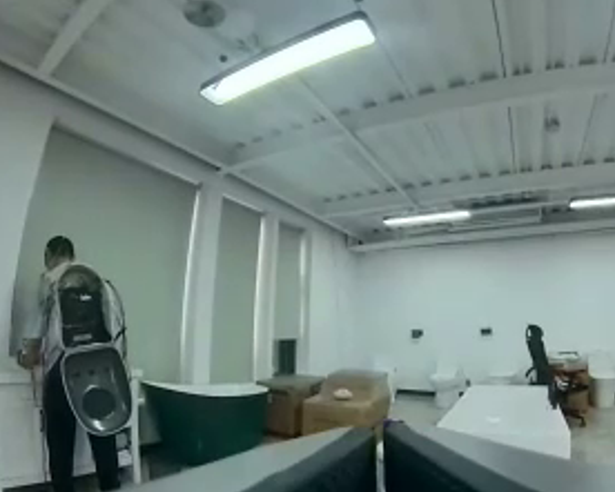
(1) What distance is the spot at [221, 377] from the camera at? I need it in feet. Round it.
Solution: It's roughly 11 ft from the lens.
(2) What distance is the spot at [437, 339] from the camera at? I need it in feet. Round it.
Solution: It's roughly 15 ft from the lens.
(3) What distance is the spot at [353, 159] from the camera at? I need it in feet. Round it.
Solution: It's roughly 11 ft from the lens.
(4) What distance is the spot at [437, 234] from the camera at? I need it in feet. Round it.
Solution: It's roughly 15 ft from the lens.
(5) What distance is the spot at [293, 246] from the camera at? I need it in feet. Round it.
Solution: It's roughly 15 ft from the lens.
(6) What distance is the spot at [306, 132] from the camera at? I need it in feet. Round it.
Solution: It's roughly 9 ft from the lens.
